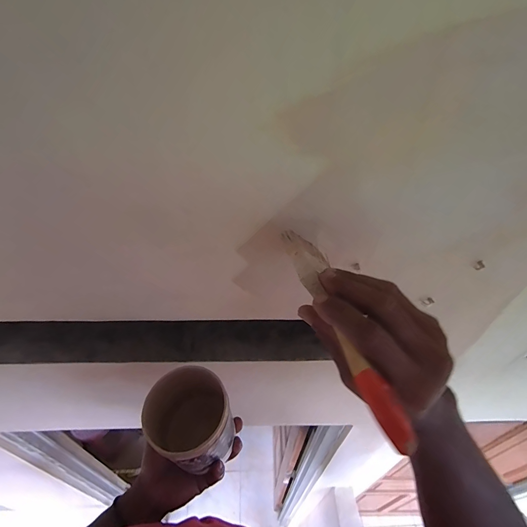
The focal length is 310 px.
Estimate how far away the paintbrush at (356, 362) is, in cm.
24.0
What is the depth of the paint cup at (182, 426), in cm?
42.9
